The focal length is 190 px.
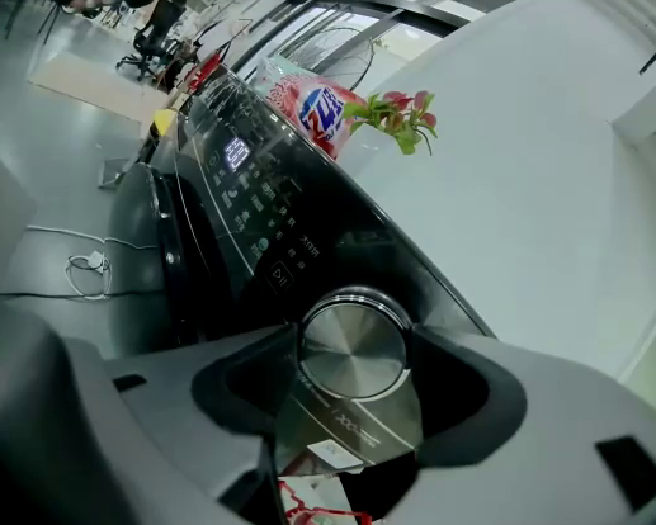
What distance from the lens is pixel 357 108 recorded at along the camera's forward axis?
198 mm

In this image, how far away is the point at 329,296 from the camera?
0.107 m

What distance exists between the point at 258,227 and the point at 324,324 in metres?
0.081

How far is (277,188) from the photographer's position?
12.8 cm

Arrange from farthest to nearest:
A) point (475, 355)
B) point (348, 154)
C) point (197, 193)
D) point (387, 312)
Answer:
point (348, 154)
point (197, 193)
point (387, 312)
point (475, 355)

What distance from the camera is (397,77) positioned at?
29.90 inches

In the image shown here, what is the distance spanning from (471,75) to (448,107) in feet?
1.029

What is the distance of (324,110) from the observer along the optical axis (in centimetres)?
26.3

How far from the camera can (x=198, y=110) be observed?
19.4cm

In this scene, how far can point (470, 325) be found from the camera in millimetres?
93

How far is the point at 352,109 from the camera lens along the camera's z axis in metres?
0.202

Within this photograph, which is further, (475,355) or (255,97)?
(255,97)

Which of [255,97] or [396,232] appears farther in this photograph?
[255,97]

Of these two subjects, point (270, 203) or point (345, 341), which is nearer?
point (345, 341)

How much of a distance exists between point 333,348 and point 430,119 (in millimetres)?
262

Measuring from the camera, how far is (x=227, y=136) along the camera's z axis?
6.09 inches

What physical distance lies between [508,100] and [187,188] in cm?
131.5

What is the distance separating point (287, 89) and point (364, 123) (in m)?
0.148

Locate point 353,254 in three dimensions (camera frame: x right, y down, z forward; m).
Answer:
(0.015, -0.005, 0.111)

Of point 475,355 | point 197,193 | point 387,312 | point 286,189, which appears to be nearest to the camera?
point 475,355

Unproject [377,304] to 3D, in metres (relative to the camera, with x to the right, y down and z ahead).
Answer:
(0.025, 0.022, 0.095)

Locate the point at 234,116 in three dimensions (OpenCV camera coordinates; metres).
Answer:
(-0.101, -0.145, 0.155)

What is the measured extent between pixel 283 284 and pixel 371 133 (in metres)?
0.189
